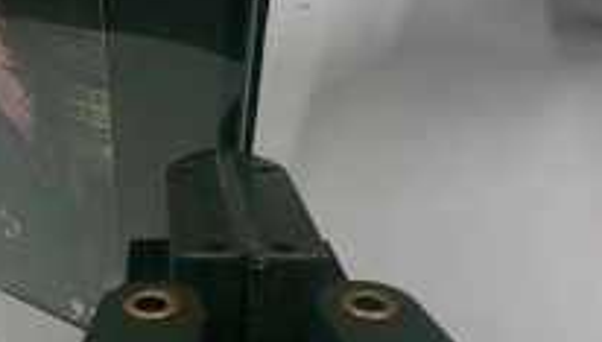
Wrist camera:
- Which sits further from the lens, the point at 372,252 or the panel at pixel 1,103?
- The point at 372,252 is more distant.
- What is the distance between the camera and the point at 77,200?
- Estimated at 12.6 cm.
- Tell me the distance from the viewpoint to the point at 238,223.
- The depth is 8.9 cm.
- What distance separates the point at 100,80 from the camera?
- Roughly 10.4 cm from the viewpoint.
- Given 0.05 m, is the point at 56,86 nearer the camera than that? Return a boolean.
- false
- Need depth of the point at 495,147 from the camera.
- Its depth is about 23.4 cm.
